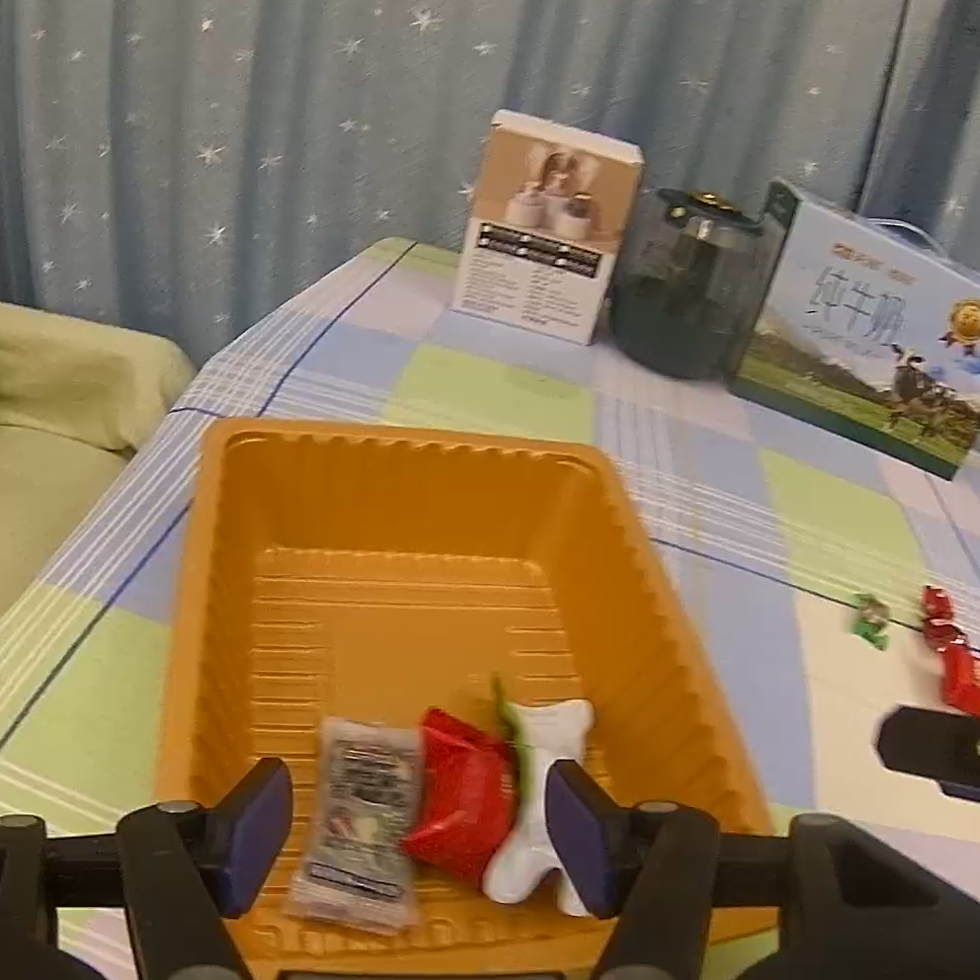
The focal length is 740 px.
Q1. Is the red snack packet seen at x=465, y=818 over 70 mm across?
A1. no

Q2. On the screen, to get to the orange tray seen at x=361, y=569, which vertical direction does the red snack packet need to take?
A2. up

Q3. In this wrist-camera image, is the orange tray seen at x=361, y=569 closer to the camera than the red snack packet or farther from it?
A3. farther

